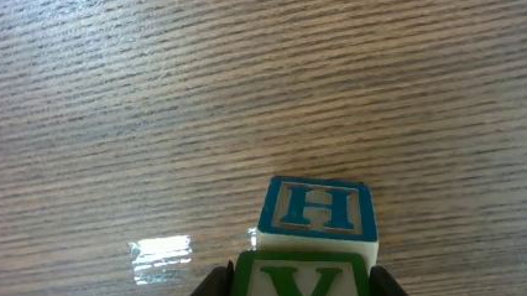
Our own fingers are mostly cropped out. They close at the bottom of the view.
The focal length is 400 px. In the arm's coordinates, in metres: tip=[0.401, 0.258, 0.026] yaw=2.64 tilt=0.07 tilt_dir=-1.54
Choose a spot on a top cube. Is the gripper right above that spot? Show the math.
Top cube: at (317, 214)
Spot straight below the gripper: (299, 286)
Gap right in the image ≈ 0.005 m
Gap up in the image ≈ 0.010 m
Image right, in the arm's axes = (cos(yaw), sin(yaw)) = (cos(2.64), sin(2.64)) = (-0.877, 0.481)
Image up, in the arm's axes = (-sin(yaw), cos(yaw)) = (-0.481, -0.877)
Move = gap right × image right + gap up × image up = 0.005 × (-0.877, 0.481) + 0.010 × (-0.481, -0.877) = (-0.009, -0.006) m
Target = tip + move = (0.401, 0.258) + (-0.009, -0.006) = (0.392, 0.252) m
Distance to move = √((-0.009)² + (-0.006)²) = 0.011 m
Lined up (within 0.02 m)? 0.011 < 0.02, so yes
